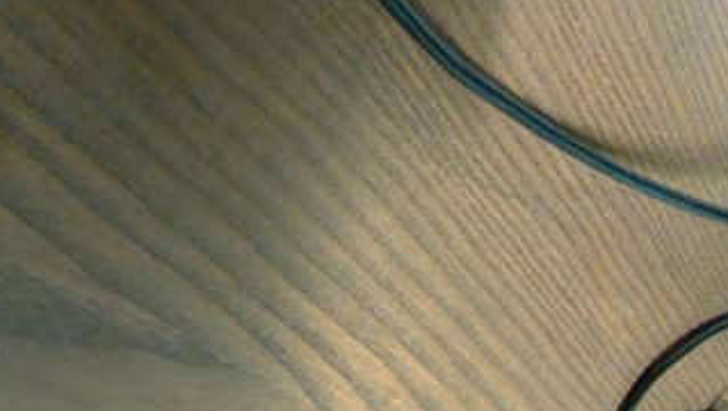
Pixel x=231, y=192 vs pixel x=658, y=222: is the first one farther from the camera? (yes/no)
No
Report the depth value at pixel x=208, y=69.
14.2cm
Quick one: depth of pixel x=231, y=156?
15.2cm
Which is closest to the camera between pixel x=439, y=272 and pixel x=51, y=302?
Pixel x=51, y=302
